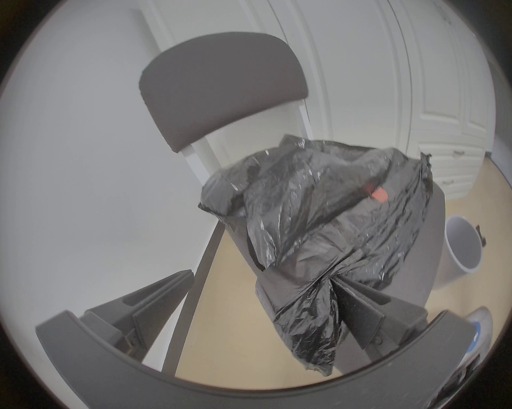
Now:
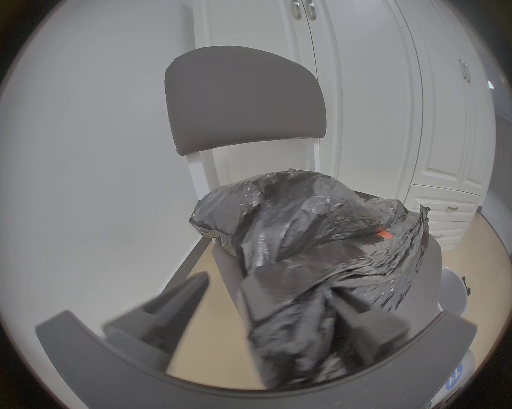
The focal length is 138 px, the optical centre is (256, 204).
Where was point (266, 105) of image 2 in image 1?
[239, 84]
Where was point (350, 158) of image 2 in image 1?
[340, 112]
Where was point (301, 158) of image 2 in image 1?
[291, 123]
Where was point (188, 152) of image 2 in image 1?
[181, 148]
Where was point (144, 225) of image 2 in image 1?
[164, 222]
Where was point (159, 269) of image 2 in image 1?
[187, 256]
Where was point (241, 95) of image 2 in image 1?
[212, 83]
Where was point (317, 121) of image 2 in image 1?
[295, 83]
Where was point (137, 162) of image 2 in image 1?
[141, 168]
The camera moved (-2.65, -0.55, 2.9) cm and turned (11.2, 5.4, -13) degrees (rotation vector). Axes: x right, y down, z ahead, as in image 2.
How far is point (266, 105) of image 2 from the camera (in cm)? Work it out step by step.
In image 1: (239, 84)
Lens distortion: too large to triangulate
Depth: about 22.7 cm
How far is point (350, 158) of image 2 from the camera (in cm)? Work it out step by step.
In image 1: (340, 112)
Lens distortion: too large to triangulate
Depth: about 39.7 cm
